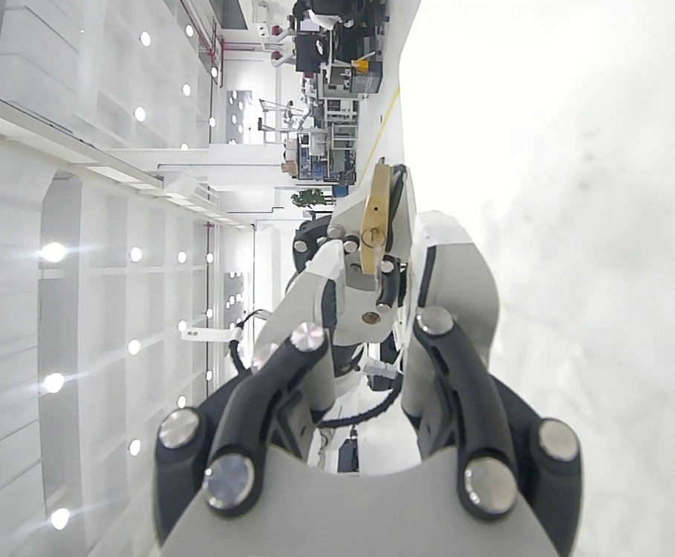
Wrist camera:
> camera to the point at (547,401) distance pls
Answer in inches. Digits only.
10.3
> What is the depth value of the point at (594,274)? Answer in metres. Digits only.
0.203
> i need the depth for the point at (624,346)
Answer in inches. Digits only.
7.3
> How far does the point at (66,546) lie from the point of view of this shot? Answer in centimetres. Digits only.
329.5
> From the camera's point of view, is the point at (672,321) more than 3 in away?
Yes.
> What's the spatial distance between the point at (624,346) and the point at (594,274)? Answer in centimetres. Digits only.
4.2
